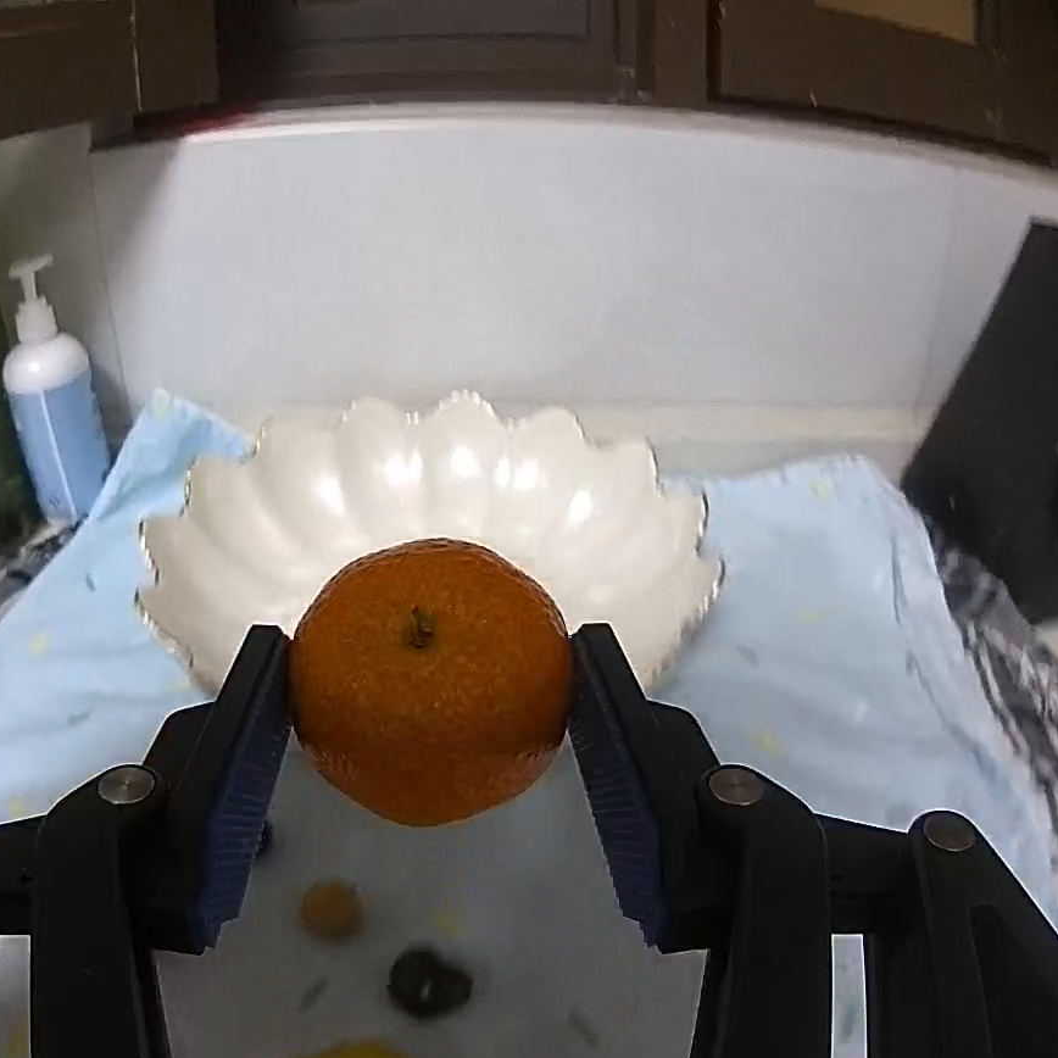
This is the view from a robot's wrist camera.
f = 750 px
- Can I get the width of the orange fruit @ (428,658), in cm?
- 4.2 centimetres.
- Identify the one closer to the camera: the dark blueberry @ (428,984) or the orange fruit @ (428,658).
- The orange fruit.
